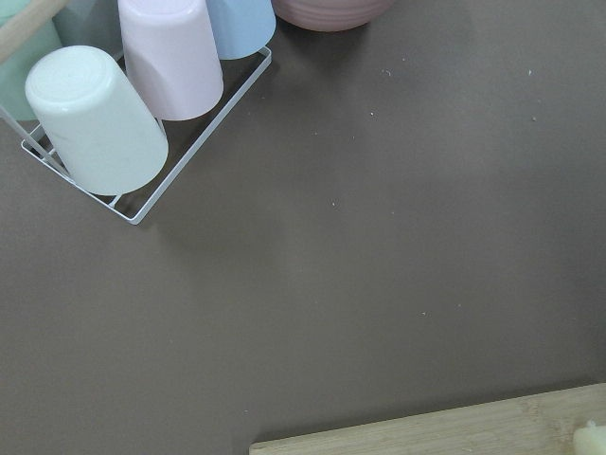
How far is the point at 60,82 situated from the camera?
0.266m

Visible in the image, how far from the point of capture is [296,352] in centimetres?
39.2

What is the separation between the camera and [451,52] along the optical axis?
1.638ft

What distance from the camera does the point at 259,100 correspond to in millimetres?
459

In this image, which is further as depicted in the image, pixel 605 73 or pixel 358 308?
pixel 605 73

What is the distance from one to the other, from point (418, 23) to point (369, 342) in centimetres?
36.3

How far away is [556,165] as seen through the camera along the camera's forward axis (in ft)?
1.543

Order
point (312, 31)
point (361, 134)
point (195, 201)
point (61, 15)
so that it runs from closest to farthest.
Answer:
point (61, 15)
point (195, 201)
point (361, 134)
point (312, 31)

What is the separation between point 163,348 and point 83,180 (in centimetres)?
15.8

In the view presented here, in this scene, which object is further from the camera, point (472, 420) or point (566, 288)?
point (566, 288)

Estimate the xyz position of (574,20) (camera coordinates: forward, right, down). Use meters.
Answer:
(0.530, 0.328, -0.254)

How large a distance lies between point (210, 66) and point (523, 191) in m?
0.334

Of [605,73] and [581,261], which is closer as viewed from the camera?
[581,261]

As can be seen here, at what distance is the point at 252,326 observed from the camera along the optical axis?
1.295 ft

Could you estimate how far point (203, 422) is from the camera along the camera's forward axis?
14.53 inches

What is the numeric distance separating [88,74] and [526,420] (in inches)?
16.89

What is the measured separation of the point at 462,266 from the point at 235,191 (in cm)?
23.3

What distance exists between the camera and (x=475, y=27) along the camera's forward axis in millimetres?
513

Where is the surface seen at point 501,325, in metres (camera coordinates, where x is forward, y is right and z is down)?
(0.416, 0.187, 0.090)

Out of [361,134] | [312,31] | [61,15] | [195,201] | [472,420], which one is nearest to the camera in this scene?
[61,15]

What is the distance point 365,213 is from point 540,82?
0.264 metres

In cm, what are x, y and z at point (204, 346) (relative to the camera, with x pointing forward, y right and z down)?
(38.6, -8.7, 10.2)

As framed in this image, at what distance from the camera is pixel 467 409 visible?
1.239 feet
